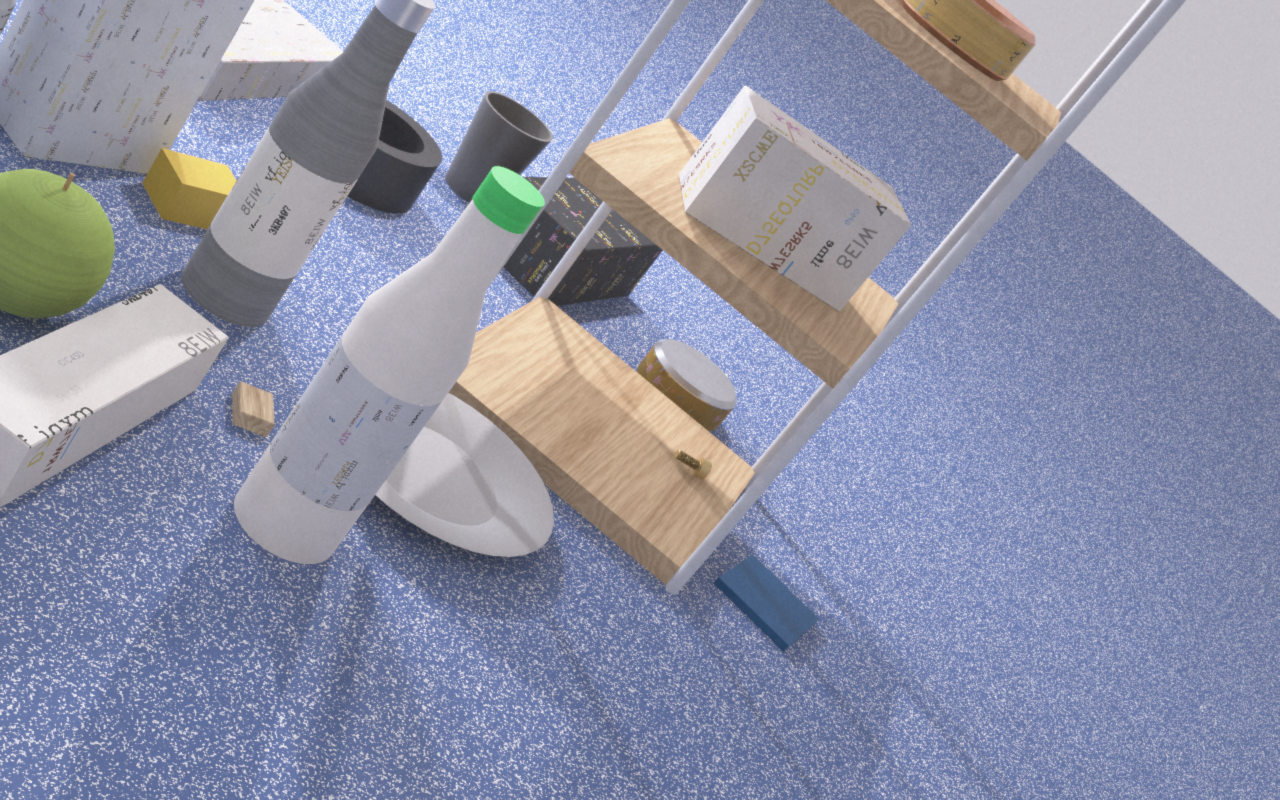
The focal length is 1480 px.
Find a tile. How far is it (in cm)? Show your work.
Pixel: (766, 602)
Edge pixels: (732, 568), (801, 635)
Size in pixels = sqrt((801 - 732)**2 + (635 - 568)**2) = 96 px
Actual size ~ 6.7 cm
Depth = focal length * actual size / size in pixels = 1480 * 6.7 / 96 = 103.3 cm
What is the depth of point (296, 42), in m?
1.247
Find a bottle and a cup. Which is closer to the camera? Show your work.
Bottle: at (382, 382), depth ~ 72.1 cm
Cup: at (496, 143), depth ~ 127.9 cm
Compare the depths: 72.1 < 127.9
Answer: bottle
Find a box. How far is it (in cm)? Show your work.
Pixel: (792, 200)
Edge pixels: (704, 141), (880, 262)
Size in pixels = sqrt((880 - 704)**2 + (262 - 141)**2) = 214 px
Actual size ~ 14.3 cm
Depth = focal length * actual size / size in pixels = 1480 * 14.3 / 214 = 98.9 cm
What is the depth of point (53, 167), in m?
0.930
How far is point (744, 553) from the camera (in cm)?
110.4
